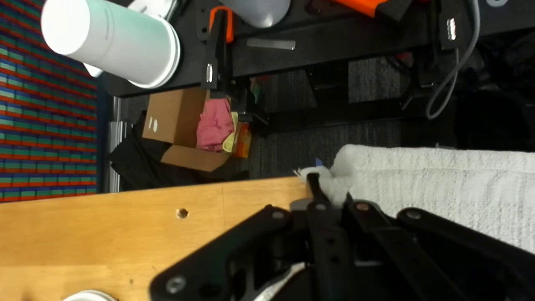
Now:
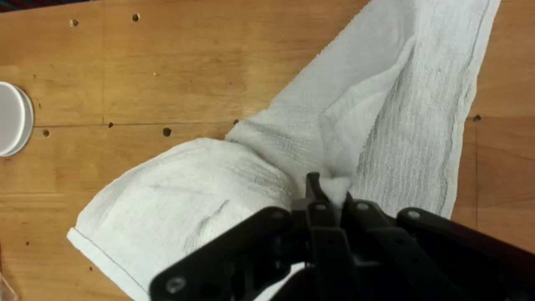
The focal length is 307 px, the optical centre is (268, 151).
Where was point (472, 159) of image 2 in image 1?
out of view
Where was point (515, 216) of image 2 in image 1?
out of view
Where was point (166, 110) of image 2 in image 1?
out of view
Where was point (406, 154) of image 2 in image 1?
out of view
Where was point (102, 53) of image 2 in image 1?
hidden
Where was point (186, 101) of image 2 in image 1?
out of view
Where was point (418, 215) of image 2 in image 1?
on the gripper
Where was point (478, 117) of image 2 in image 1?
out of view
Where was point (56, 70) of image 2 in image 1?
hidden
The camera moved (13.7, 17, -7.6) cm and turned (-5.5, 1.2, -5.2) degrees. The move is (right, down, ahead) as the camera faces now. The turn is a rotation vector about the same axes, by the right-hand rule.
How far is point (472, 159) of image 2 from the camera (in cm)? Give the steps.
Match in image 1: out of view, so can't triangulate
Depth ≈ 25.6 cm
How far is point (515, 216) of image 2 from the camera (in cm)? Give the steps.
Match in image 1: out of view, so can't triangulate
Depth ≈ 24.8 cm
